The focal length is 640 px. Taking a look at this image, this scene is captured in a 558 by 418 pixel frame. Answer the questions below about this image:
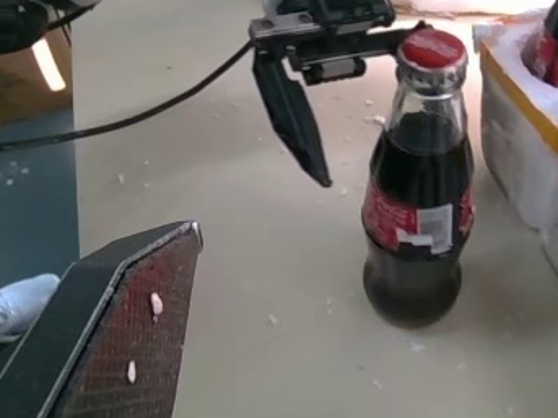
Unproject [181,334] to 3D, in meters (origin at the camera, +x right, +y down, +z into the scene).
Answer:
(-0.014, 0.019, 0.097)

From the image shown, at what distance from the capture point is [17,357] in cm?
6.6

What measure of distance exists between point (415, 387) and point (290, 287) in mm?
97

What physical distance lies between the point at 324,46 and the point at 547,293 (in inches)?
7.69

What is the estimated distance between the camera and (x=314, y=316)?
0.380m

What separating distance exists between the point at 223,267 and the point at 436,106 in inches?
7.66

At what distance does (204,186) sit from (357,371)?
0.175 meters

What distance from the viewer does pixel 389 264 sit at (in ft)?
1.051

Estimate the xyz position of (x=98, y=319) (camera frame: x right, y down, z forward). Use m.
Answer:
(-0.019, 0.011, 0.068)

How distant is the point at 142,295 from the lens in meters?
0.078

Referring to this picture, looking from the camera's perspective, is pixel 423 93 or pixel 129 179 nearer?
pixel 423 93

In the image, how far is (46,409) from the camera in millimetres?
59

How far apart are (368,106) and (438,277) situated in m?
0.206

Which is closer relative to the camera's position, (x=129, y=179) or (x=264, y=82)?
(x=264, y=82)

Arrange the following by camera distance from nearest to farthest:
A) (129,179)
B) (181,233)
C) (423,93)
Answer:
(181,233)
(423,93)
(129,179)

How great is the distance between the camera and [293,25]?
1.020ft

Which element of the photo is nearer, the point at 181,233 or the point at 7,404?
the point at 7,404

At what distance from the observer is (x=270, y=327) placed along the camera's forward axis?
0.378 metres

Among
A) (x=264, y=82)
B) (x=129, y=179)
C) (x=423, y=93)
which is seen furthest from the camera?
(x=129, y=179)

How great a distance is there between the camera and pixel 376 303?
0.361 meters

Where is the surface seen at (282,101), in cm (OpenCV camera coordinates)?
(0.2, -5.3, 31.5)

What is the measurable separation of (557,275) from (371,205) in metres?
0.147

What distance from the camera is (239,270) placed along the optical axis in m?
0.407
